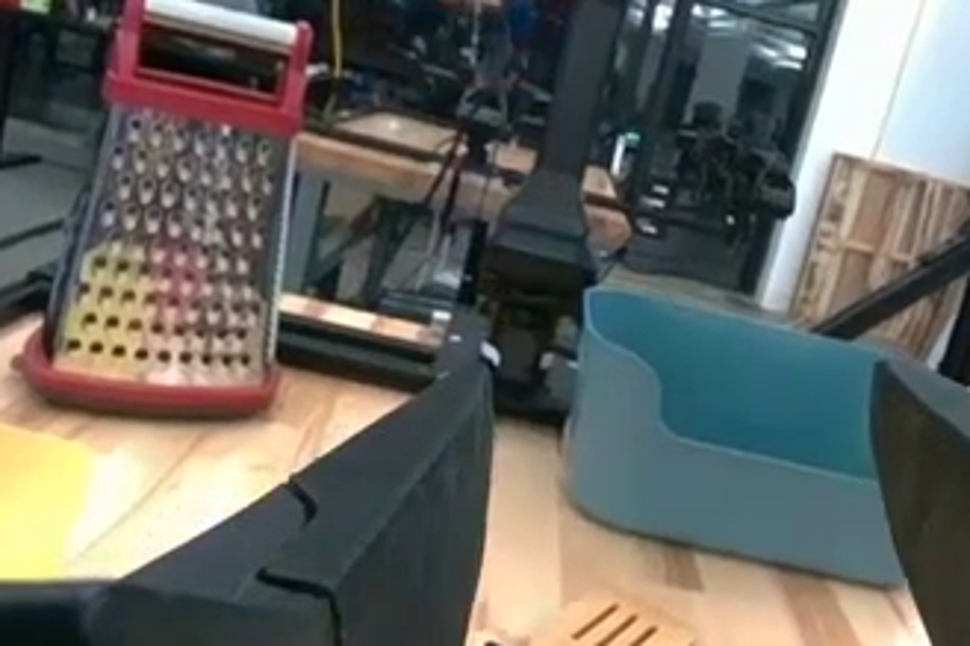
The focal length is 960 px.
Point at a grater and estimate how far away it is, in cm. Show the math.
Position in the image: (151, 343)
Edges: (138, 410), (234, 14)
Size in pixels = √((234 − 138)² + (410 − 14)²) = 407 px
True size ≈ 25.1 cm
Depth = focal length × true size / size in pixels = 960 × 25.1 / 407 = 59.2 cm
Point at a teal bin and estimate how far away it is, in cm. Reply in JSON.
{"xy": [723, 461], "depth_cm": 58.2}
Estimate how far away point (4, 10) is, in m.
3.902
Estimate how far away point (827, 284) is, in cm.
516.7
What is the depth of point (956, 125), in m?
4.922
